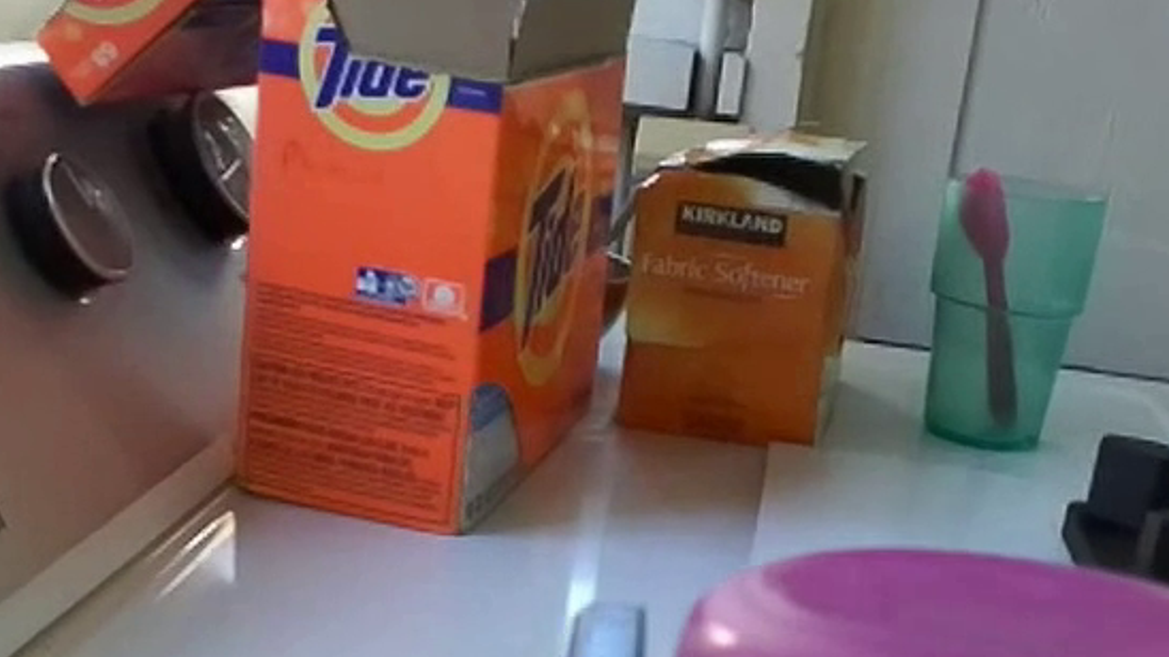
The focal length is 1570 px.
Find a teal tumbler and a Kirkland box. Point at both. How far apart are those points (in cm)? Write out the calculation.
Teal tumbler: pixel (1052, 259), depth ≈ 83.4 cm
Kirkland box: pixel (732, 323), depth ≈ 79.6 cm
Offset in the image plane ≈ 17.7 cm
Depth offset = 83.4 - 79.6 = 3.8 cm
Straight-line distance = sqrt(offset in the image plane^2 + depth offset^2) = sqrt(17.7^2 + 3.8^2) = 18.1 cm
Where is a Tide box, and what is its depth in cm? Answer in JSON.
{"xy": [380, 365], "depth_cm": 62.2}
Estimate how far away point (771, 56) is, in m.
1.166
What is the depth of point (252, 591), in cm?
56.1
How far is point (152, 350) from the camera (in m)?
0.622
